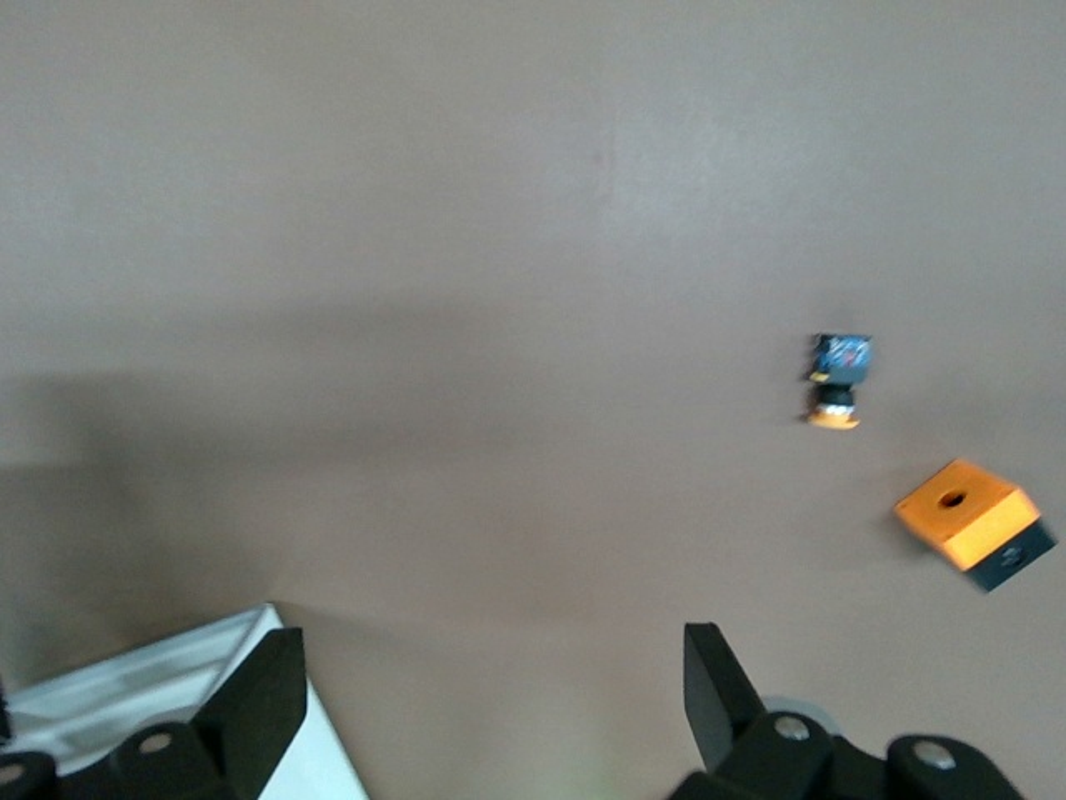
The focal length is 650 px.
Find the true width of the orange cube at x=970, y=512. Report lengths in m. 0.080 m
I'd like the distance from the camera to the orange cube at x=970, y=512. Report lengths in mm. 523 mm
